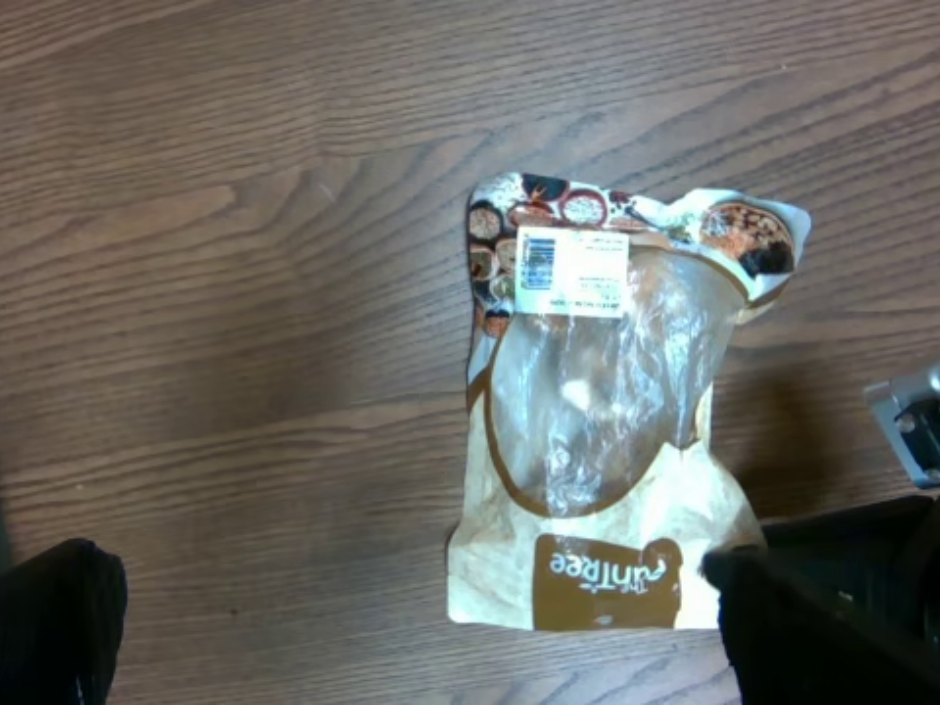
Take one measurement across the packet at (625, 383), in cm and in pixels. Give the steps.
Actual span ≈ 19.8 cm
Edge pixels: (606, 627), (640, 197)
Apparent span = sqrt((640 - 606)^2 + (627 - 197)^2) = 431 px
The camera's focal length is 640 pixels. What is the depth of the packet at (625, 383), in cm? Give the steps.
Depth = focal length * actual span / apparent span = 640 * 19.8 / 431 = 29.4 cm
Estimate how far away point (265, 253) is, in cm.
32.0
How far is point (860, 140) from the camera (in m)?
0.310
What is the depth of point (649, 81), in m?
0.310
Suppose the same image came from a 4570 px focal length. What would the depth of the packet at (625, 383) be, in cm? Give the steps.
Depth = focal length * actual span / apparent span = 4570 * 19.8 / 431 = 209.9 cm
